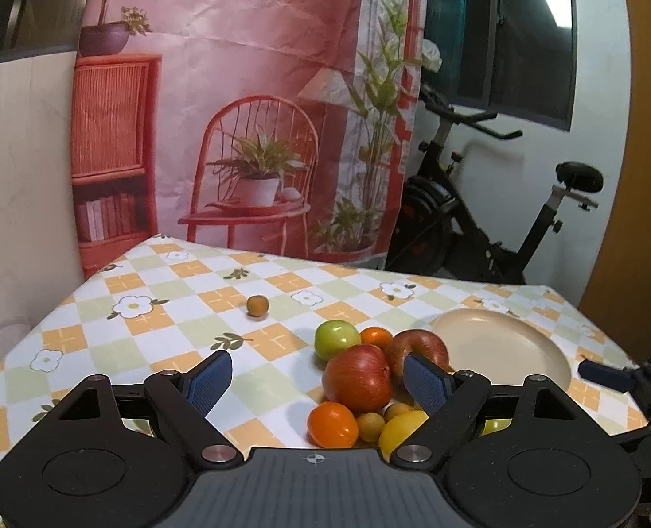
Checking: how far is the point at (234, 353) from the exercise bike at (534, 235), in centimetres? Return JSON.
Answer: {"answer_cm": 119.7}
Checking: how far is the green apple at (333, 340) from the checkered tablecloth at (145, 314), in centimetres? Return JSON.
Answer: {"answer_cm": 23.3}
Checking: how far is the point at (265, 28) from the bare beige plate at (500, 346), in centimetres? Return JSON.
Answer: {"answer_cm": 93.3}
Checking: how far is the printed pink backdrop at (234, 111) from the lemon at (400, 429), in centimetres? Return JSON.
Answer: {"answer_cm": 84.9}
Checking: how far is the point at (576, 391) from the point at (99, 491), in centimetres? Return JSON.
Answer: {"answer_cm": 47.7}
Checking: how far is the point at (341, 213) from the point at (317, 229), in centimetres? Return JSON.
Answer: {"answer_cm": 12.1}
